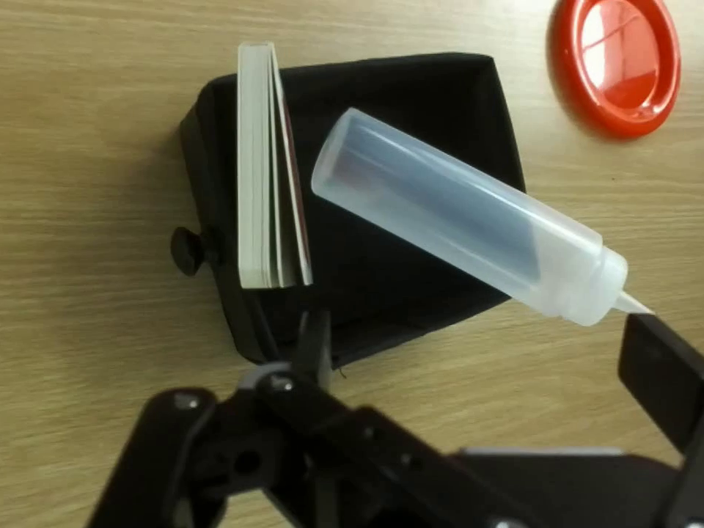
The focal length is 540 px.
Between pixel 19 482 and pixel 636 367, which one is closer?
pixel 636 367

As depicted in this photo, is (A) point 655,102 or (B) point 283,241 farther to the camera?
(A) point 655,102

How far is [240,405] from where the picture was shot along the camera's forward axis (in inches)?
4.57

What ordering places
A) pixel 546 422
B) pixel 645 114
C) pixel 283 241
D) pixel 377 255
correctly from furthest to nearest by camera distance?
pixel 645 114 → pixel 546 422 → pixel 377 255 → pixel 283 241

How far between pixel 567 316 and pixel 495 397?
12.6cm

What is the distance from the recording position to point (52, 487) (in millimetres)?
261

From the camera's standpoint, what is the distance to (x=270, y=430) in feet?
0.361

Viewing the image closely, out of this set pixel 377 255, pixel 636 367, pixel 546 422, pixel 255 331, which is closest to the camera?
pixel 636 367

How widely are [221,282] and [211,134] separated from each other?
0.077 metres

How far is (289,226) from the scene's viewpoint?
0.687ft

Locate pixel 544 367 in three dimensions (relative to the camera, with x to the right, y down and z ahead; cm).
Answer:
(14.3, 7.7, 39.3)

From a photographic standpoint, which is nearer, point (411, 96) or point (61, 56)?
point (61, 56)

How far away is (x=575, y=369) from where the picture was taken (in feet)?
1.329

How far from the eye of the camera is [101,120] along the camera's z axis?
0.272 m

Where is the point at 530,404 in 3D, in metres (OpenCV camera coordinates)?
(0.131, 0.103, 0.387)

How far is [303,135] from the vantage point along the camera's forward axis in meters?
0.304

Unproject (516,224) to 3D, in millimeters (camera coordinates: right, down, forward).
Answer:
(81, -20, 261)

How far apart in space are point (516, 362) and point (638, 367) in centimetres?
24.2

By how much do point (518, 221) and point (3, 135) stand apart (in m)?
0.244

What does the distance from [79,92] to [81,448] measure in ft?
0.565

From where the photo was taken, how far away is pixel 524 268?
26.3 centimetres

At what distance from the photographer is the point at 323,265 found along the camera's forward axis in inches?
12.30

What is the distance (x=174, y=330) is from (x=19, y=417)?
0.250ft
